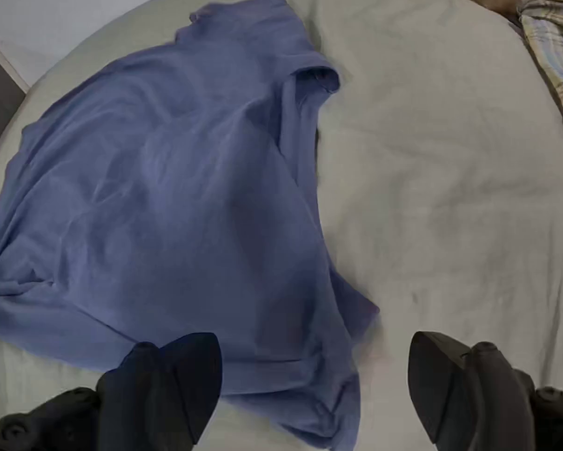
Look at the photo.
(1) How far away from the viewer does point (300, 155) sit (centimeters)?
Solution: 18
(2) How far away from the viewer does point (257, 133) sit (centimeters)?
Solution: 19
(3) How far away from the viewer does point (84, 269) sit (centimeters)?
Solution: 19
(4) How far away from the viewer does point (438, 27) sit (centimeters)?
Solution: 24
